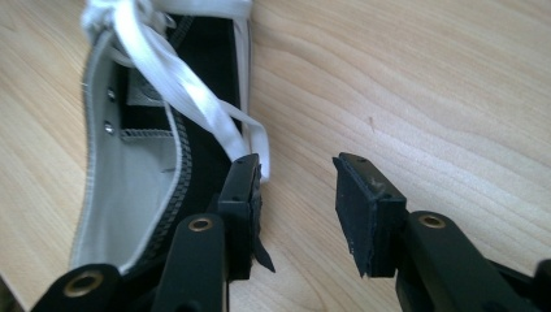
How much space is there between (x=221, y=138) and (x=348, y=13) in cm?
14.2

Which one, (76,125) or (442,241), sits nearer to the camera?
(442,241)

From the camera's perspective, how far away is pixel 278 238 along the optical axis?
0.161 meters

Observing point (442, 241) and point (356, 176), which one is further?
point (356, 176)

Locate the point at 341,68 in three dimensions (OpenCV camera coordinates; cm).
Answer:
(4.3, -5.7, 18.4)

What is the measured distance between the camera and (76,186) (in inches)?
7.57

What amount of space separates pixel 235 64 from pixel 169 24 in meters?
0.039

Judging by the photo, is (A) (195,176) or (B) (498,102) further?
(B) (498,102)

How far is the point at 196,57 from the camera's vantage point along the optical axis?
149 millimetres

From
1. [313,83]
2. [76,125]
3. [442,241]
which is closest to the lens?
[442,241]

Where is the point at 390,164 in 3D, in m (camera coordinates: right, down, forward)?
(0.066, 0.005, 0.162)

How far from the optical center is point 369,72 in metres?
0.180

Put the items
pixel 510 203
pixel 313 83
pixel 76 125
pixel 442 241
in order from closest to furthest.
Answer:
pixel 442 241
pixel 510 203
pixel 313 83
pixel 76 125

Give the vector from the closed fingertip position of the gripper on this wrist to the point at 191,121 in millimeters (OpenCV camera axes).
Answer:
(-46, -22, 12)

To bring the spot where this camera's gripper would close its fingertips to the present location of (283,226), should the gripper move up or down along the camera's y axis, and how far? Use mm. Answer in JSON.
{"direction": "down", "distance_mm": 34}

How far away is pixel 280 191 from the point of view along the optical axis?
168 mm

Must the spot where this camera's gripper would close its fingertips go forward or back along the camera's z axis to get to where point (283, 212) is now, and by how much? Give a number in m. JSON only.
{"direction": "forward", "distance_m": 0.052}

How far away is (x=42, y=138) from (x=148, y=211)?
126 mm

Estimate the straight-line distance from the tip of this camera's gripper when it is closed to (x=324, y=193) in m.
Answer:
0.057

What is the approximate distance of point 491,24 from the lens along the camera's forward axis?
17.5cm

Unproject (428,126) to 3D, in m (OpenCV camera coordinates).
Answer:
(0.089, -0.017, 0.164)

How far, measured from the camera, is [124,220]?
13.7 centimetres

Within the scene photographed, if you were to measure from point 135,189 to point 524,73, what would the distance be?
22.9cm

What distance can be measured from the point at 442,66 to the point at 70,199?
256mm

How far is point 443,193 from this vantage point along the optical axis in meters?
0.153

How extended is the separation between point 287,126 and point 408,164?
0.074m

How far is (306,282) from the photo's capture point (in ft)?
0.498
